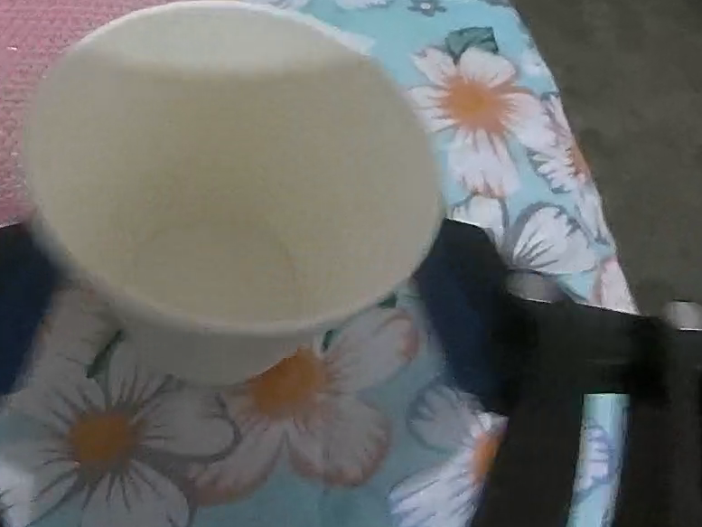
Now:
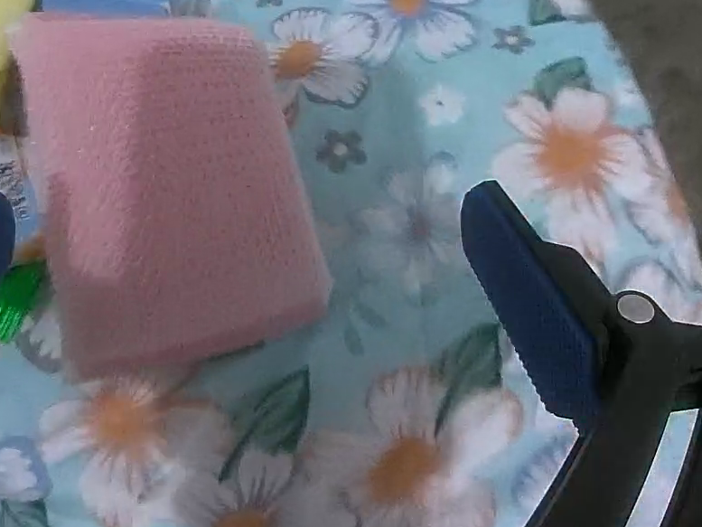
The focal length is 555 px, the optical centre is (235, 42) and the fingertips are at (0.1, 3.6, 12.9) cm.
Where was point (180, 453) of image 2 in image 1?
[46, 336]
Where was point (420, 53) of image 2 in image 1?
[336, 5]
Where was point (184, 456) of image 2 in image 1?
[50, 341]
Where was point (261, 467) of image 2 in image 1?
[134, 365]
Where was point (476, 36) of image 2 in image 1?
out of view
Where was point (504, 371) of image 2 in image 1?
[399, 293]
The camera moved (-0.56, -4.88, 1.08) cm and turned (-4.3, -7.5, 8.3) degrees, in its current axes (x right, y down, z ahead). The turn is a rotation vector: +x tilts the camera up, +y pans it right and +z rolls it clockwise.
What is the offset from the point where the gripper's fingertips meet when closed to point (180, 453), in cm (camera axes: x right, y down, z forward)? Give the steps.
Same point in image 1: (46, 336)
Lens distortion: too large to triangulate
Depth by eye ≈ 14.1 cm
Right of the camera ≈ -1.8 cm
Down from the camera ≈ 13.1 cm
From the fingertips = (right, down, depth) − fingertips = (-1.8, 13.1, 14.1) − (0.1, 3.6, 12.9) = (-1.9, 9.5, 1.2) cm
Between the fingers? no
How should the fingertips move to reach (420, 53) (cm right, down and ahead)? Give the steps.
Same point in image 1: (336, 5)
Lens distortion: small
Corrected for the turn = (336, 5) rotated by (4.3, 7.5, -8.3) degrees = (405, -59)
Parallax in y = -59 − 53 = -112 px
Pixels from centre = -59 − 42 = -101 px
Depth = (focal length × move down − pixels from centre × move ahead) ÷ parallax = (555 × (-4.88) − (-101) × 1.08) ÷ (-112) = (-2708.4 − (-109.08)) ÷ (-112) = -2599.32 ÷ (-112) = 23.2 cm
Right of the camera ≈ 8.0 cm
Down from the camera ≈ 0.5 cm
From the fingertips = (right, down, depth) − fingertips = (8.0, 0.5, 23.2) − (0.1, 3.6, 12.9) = (7.9, -3.1, 10.3) cm
Between the fingers? no
